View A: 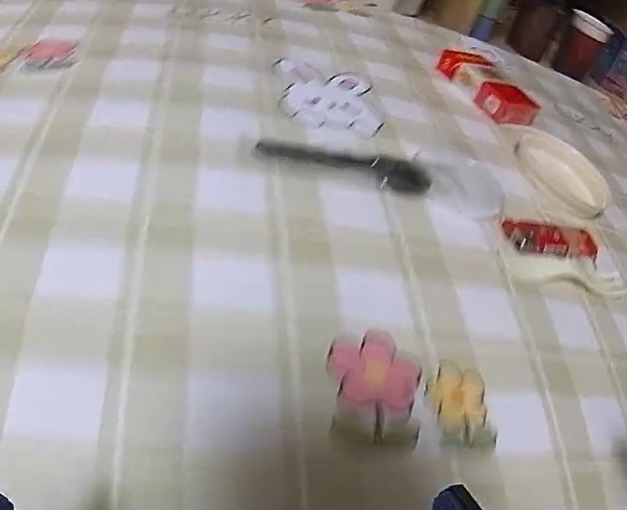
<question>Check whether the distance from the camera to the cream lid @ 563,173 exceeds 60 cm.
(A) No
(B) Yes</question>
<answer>A</answer>
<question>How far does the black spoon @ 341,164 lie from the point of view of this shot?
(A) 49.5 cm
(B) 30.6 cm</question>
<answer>B</answer>
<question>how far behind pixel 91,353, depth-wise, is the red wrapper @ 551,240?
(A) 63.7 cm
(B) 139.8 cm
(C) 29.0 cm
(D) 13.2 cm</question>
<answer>D</answer>
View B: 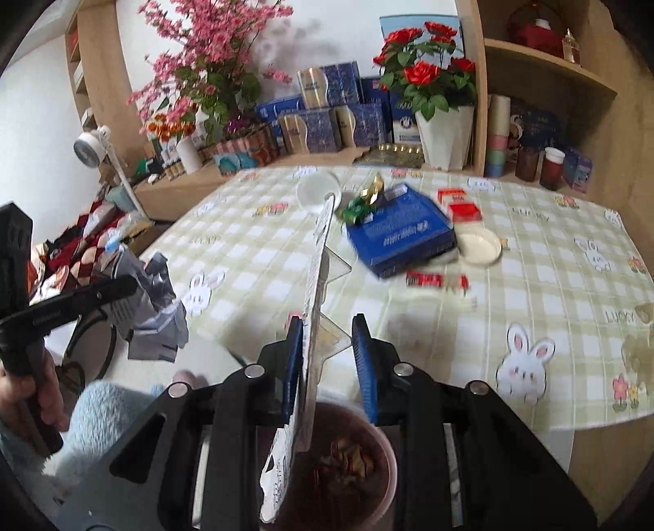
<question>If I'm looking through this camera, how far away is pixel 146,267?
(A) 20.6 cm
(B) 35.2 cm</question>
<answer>A</answer>
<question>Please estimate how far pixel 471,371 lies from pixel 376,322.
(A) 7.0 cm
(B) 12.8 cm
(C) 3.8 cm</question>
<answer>B</answer>
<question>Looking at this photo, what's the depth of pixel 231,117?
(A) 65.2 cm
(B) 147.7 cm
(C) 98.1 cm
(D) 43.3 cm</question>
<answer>C</answer>
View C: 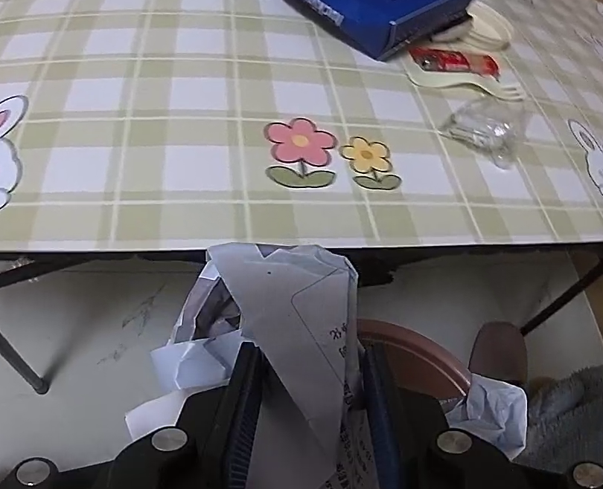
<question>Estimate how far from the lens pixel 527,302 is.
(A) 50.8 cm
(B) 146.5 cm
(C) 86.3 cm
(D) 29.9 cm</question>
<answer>C</answer>
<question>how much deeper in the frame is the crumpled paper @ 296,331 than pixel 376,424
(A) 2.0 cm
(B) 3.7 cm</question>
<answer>A</answer>
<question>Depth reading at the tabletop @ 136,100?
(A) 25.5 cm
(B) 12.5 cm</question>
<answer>A</answer>
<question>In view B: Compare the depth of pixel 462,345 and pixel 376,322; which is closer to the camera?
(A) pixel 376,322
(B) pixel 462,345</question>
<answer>B</answer>
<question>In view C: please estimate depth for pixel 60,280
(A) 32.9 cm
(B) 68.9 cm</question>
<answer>B</answer>
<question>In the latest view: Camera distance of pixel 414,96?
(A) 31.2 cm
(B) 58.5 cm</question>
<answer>A</answer>
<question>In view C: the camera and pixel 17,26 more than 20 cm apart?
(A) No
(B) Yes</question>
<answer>B</answer>
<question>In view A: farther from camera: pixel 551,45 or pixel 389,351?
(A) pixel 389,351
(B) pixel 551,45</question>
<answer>B</answer>
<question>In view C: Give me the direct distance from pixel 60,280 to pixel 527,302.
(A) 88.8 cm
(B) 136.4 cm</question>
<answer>A</answer>
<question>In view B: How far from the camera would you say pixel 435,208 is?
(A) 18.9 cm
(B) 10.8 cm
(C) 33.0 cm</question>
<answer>C</answer>
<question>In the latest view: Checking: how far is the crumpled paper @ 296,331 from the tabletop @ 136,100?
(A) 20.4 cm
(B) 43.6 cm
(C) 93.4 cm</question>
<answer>A</answer>
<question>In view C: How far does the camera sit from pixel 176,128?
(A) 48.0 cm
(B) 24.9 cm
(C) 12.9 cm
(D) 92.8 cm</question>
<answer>B</answer>
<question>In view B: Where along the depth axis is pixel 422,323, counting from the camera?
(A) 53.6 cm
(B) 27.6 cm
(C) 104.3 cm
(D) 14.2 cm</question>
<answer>B</answer>
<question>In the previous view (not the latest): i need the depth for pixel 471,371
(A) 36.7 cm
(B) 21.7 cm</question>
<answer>B</answer>
